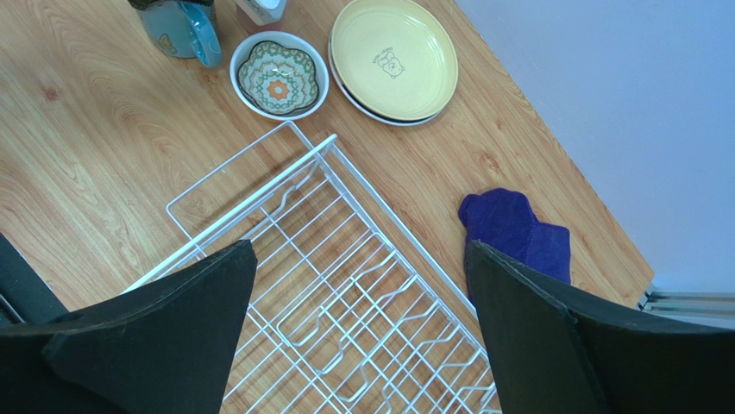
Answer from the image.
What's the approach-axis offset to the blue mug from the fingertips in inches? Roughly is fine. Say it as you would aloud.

thirteen inches

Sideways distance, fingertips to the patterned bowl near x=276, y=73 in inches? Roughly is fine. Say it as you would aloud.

left by four inches

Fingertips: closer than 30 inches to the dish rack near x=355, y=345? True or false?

true

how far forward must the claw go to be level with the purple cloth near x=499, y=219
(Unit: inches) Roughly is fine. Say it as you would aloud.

ten inches

